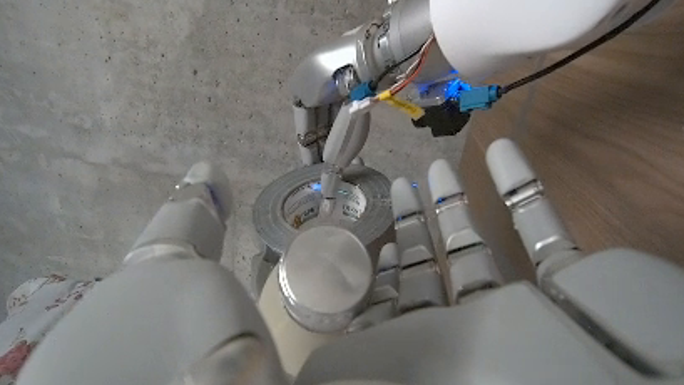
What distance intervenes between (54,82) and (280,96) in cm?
44.5

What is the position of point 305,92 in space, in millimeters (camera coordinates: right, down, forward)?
(-33, -79, 332)

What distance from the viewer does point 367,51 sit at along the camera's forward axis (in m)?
0.27

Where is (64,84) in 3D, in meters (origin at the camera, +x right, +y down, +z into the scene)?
(-0.550, -0.194, 0.745)

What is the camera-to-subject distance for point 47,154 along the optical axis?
2.604ft

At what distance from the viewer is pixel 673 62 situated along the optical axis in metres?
0.30

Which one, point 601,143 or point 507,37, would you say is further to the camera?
point 601,143

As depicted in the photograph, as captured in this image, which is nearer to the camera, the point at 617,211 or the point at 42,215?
the point at 617,211

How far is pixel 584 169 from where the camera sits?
393mm

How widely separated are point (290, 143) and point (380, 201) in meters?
0.50

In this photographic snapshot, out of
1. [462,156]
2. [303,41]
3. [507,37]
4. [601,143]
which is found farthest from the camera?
[462,156]

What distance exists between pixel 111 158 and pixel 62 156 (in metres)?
0.10

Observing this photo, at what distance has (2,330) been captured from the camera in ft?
2.04

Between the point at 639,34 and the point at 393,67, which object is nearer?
the point at 393,67

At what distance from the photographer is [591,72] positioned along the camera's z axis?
1.326ft

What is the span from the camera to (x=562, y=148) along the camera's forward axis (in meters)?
0.44

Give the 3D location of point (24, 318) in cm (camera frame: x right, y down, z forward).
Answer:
(-57.2, 21.0, 64.7)

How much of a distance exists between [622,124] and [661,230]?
0.10 metres

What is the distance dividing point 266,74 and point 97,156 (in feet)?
1.33

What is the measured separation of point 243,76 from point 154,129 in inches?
8.60

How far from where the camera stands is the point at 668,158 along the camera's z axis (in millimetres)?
291

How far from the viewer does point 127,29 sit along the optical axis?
710 millimetres

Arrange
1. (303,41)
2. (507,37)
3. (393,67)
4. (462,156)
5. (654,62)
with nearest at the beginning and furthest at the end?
(507,37) < (393,67) < (654,62) < (303,41) < (462,156)
